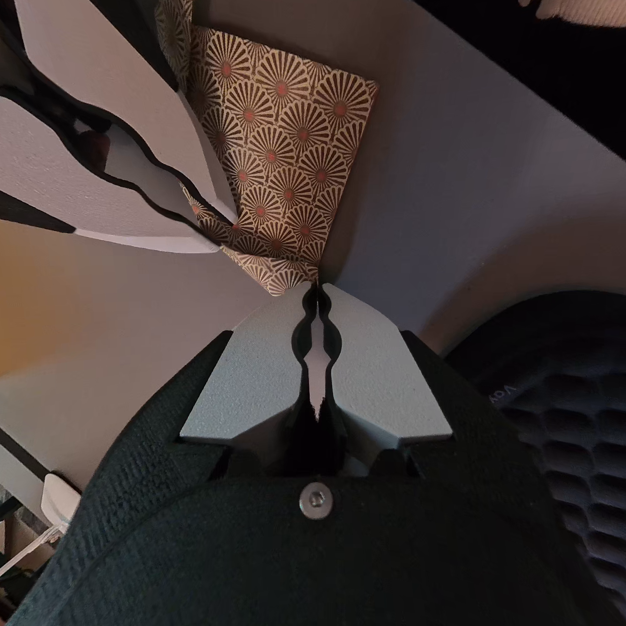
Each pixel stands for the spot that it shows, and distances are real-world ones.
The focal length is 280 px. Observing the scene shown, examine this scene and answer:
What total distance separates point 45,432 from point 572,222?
1.655 feet

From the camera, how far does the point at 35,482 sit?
421 mm

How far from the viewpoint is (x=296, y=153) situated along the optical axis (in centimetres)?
12.5

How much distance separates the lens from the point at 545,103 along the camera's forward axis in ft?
0.30

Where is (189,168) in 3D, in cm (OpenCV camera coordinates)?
(-5.0, -6.0, 11.6)

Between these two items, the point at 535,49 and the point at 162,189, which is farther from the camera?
the point at 162,189

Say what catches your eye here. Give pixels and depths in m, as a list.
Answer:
- grey table (456, 189): 0.109 m

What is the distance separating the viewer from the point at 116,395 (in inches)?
10.12

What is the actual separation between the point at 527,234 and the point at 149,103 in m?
0.15

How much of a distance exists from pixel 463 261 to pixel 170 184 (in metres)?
0.16

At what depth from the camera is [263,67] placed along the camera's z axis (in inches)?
4.54

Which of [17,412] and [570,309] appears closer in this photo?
[570,309]

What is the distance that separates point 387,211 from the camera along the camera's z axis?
0.12 metres

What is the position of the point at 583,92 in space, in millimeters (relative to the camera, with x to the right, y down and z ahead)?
(88, -72, 87)

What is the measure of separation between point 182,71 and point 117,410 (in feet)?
0.89

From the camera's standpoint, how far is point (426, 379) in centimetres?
7.7

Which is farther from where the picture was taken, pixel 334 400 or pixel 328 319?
pixel 328 319

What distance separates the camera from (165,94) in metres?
0.10
